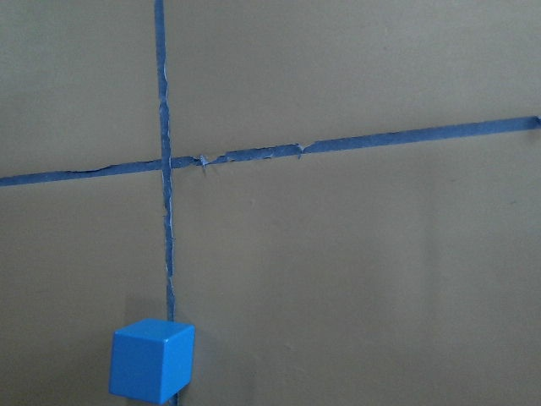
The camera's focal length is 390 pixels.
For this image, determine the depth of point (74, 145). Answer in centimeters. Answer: 39 cm.
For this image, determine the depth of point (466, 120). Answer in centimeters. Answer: 30 cm.
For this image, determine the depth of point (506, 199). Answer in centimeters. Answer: 29 cm.
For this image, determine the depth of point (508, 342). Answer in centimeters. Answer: 29 cm.
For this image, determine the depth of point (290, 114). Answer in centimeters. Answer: 34 cm.
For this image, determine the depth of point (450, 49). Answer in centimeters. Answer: 31 cm.
